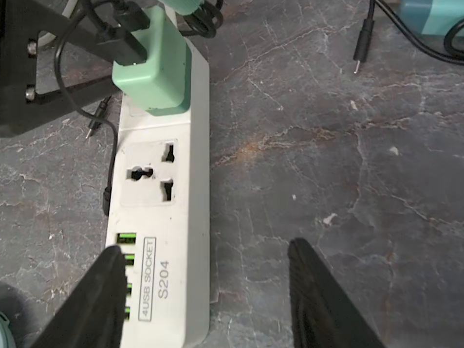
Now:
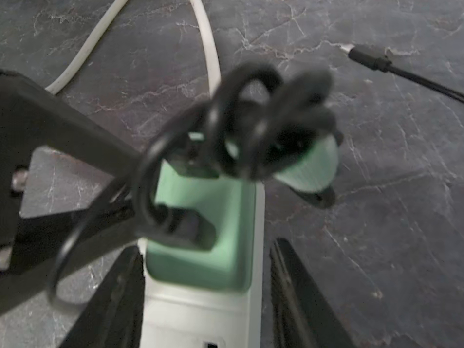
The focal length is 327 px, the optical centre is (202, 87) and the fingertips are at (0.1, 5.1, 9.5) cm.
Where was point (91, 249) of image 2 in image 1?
[88, 99]
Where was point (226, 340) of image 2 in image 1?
[177, 139]
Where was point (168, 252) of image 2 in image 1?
[128, 81]
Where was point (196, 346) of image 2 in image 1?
[161, 146]
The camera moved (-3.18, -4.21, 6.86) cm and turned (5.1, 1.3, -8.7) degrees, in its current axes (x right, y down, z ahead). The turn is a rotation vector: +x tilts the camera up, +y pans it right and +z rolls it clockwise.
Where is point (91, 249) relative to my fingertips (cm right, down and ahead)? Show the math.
In image 1: (88, 99)
Lens distortion: small
With the camera's turn undone = (88, 99) rotated by (-5.1, -1.3, 8.7) degrees = (76, 110)
Disparity in y = 110 - 249 = -139 px
Pixels from centre = 110 - 87 = 23 px
Depth = (focal length · move down - pixels from centre · move ahead) / disparity = (327 · (-4.21) - 23 · 6.86) / (-139) = (-1376.67 - 157.78) / (-139) = -1534.45 / (-139) = 11.0 cm
Right of the camera ≈ -3.8 cm
Down from the camera ≈ 5.1 cm
Offset = (right, down, depth) - fingertips = (-3.8, 5.1, 11.0) - (0.1, 5.1, 9.5) = (-3.9, 0.0, 1.5) cm
Between the fingers? maybe
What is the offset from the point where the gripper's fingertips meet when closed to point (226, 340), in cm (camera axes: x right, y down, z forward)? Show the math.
In image 1: (177, 139)
Lens distortion: small
With the camera's turn undone = (177, 139) rotated by (-5.1, -1.3, 8.7) degrees = (159, 164)
Disparity in y = 164 - 340 = -176 px
Pixels from centre = 164 - 87 = 77 px
Depth = (focal length · move down - pixels from centre · move ahead) / disparity = (327 · (-4.21) - 77 · 6.86) / (-176) = (-1376.67 - 528.22) / (-176) = -1904.89 / (-176) = 10.8 cm
Right of the camera ≈ 0.8 cm
Down from the camera ≈ 7.8 cm
Offset = (right, down, depth) - fingertips = (0.8, 7.8, 10.8) - (0.1, 5.1, 9.5) = (0.7, 2.7, 1.3) cm
Between the fingers? no
